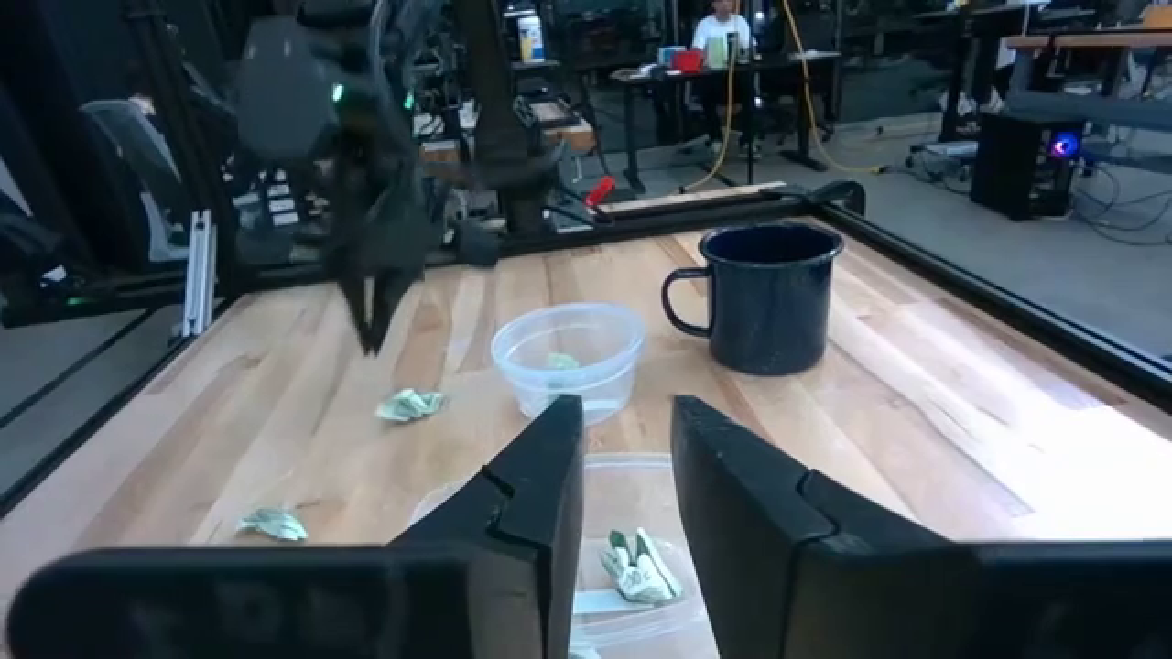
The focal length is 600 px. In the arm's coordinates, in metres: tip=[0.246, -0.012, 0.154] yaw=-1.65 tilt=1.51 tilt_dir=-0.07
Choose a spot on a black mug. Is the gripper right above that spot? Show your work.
Black mug: at (782, 321)
Where the gripper would land: below the picture
Gap right in the picture ≈ 0.112 m
Gap up in the picture ≈ 0.290 m
Picture right, in the arm's axes = (cos(yaw), sin(yaw)) = (cos(-1.65), sin(-1.65)) = (-0.079, -0.997)
Picture up, in the arm's axes = (-sin(yaw), cos(yaw)) = (0.997, -0.079)
Move = gap right * picture right + gap up * picture up = 0.112 * (-0.079, -0.997) + 0.290 * (0.997, -0.079) = (0.280, -0.135) m
Goal = tip + move = (0.246, -0.012) + (0.280, -0.135) = (0.526, -0.147) m
Distance to move = sqrt(0.280^2 + (-0.135)^2) = 0.311 m
Lined up (within 0.02 m)? 0.311 >= 0.02, so no
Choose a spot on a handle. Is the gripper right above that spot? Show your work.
Handle: at (689, 273)
Where the gripper would land: below the picture
Gap right in the picture ≈ 0.057 m
Gap up in the picture ≈ 0.342 m
Picture right, in the arm's axes = (cos(yaw), sin(yaw)) = (cos(-1.65), sin(-1.65)) = (-0.079, -0.997)
Picture up, in the arm's axes = (-sin(yaw), cos(yaw)) = (0.997, -0.079)
Move = gap right * picture right + gap up * picture up = 0.057 * (-0.079, -0.997) + 0.342 * (0.997, -0.079) = (0.336, -0.084) m
Goal = tip + move = (0.246, -0.012) + (0.336, -0.084) = (0.582, -0.096) m
Distance to move = sqrt(0.336^2 + (-0.084)^2) = 0.346 m
Lined up (within 0.02 m)? 0.346 >= 0.02, so no
